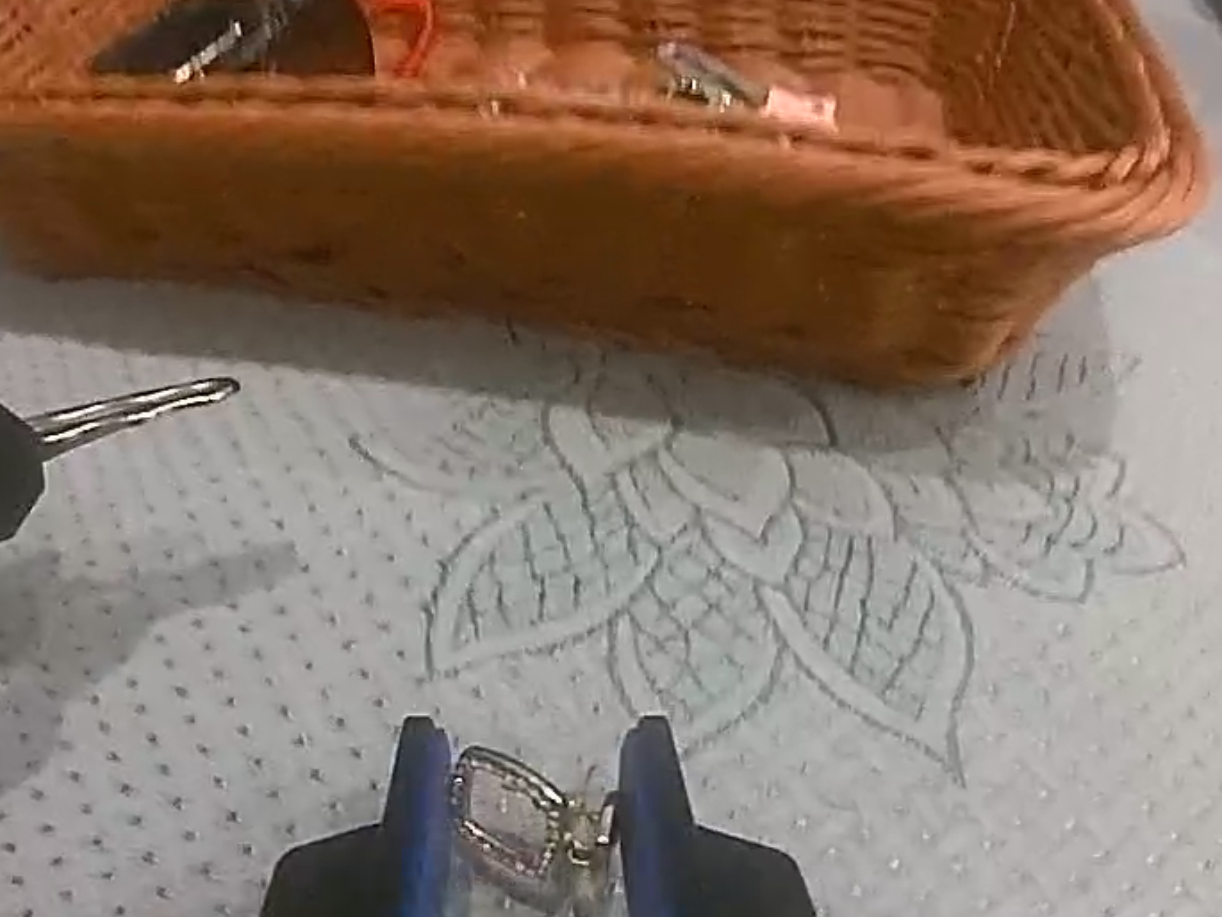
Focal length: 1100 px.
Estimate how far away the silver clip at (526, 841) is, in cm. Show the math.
Real size ≈ 1.6 cm
Edges: (505, 892), (551, 782)
Size in pixels = √((551 − 505)² + (892 − 782)²) = 119 px
Distance = focal length × real size / size in pixels = 1100 × 1.6 / 119 = 14.8 cm
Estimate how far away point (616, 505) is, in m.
0.184
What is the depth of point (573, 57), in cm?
30.6
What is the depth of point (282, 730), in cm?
15.3
